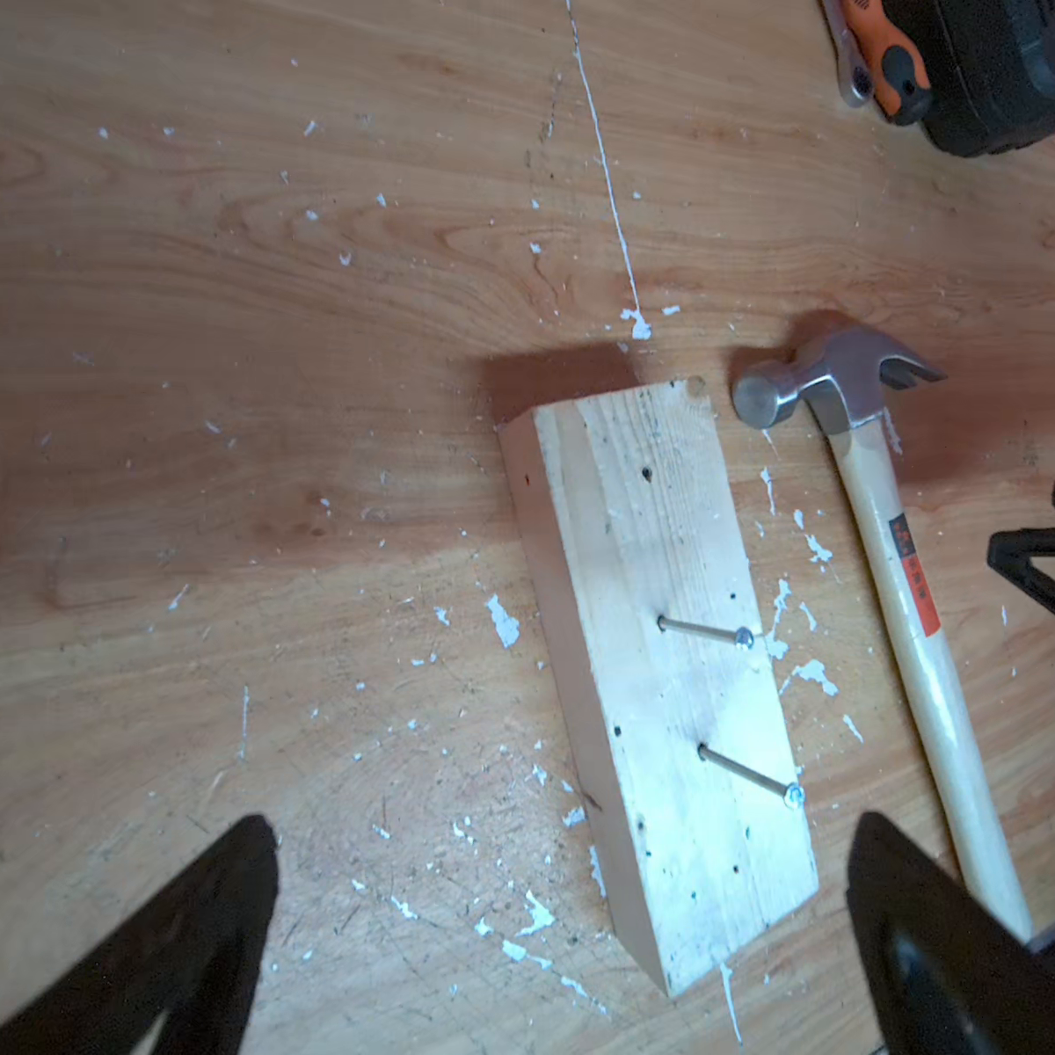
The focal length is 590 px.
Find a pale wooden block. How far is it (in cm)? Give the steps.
Location: (618, 467)
Endpoints: (599, 395), (728, 956)
Size in the image = √((728 - 599)² + (956 - 395)²) = 576 px
True size ≈ 20.0 cm
Distance from the camera = focal length × true size / size in the image = 590 × 20.0 / 576 = 20.5 cm
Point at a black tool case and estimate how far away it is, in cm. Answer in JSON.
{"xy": [1029, 63], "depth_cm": 33.5}
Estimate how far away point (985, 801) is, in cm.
32.6
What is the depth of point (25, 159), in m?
0.182
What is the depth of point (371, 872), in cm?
20.7
